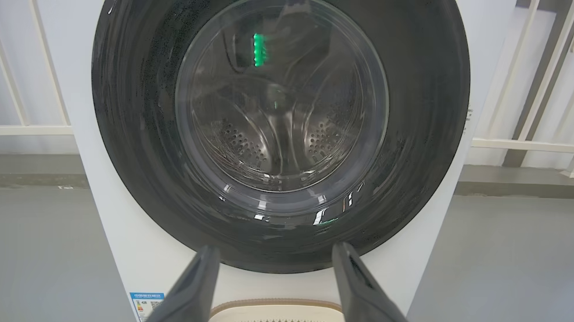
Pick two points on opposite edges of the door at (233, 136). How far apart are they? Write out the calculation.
Actual size ≈ 47.1 cm
Endpoints: (102, 136), (461, 136)
Size in the image = 461 − 102 = 359 px
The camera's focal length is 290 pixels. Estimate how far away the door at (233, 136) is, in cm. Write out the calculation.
Distance = focal length × actual size / size in the image = 290 × 47.1 / 359 = 38.0 cm
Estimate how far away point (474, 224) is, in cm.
108.4
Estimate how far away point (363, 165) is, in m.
0.440
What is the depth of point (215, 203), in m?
0.441
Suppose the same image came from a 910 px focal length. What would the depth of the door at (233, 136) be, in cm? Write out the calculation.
Distance = focal length × actual size / size in the image = 910 × 47.1 / 359 = 119.4 cm
